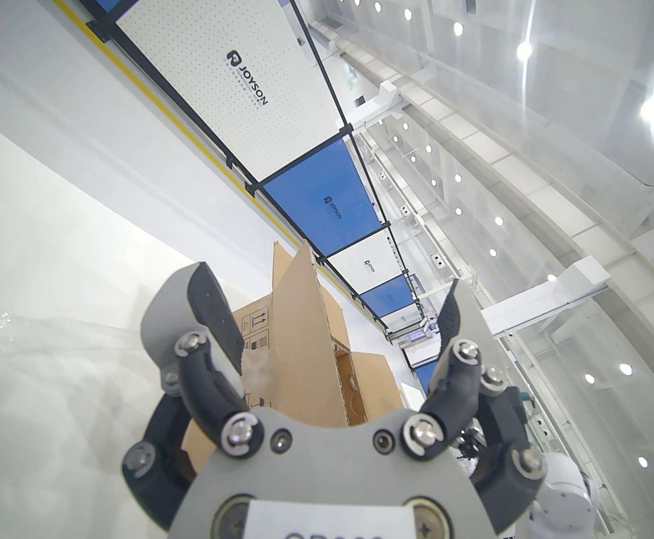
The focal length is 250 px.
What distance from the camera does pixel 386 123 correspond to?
9.64 meters

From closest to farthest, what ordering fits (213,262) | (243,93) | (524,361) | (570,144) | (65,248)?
(65,248) < (213,262) < (243,93) < (570,144) < (524,361)

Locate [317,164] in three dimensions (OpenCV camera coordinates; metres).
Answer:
(-0.146, -1.044, 2.400)

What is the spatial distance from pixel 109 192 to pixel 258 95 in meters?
1.38

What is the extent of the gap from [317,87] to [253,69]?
1.598 ft

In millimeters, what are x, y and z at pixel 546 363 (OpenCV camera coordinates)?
(6677, 2919, 7220)

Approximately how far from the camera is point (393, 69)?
27.368 ft

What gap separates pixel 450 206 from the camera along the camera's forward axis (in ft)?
28.95

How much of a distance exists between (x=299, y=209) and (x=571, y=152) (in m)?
6.56

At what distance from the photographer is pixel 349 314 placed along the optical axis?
387.3 cm

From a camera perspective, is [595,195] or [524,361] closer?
[595,195]

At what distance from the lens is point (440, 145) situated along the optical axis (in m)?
8.08

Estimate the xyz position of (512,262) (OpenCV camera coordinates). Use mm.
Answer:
(5793, -252, 7715)

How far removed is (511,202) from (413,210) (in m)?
2.89

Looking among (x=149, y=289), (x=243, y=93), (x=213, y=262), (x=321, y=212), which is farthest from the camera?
(x=321, y=212)

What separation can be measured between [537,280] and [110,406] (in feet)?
29.70

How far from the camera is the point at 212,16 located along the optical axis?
143.2 cm

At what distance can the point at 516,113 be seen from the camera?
19.015 feet

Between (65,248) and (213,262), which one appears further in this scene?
(213,262)

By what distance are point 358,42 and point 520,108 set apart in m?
6.53

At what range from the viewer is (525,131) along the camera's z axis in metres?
5.86

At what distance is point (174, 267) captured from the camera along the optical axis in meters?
0.43

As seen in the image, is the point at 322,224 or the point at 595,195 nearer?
the point at 322,224
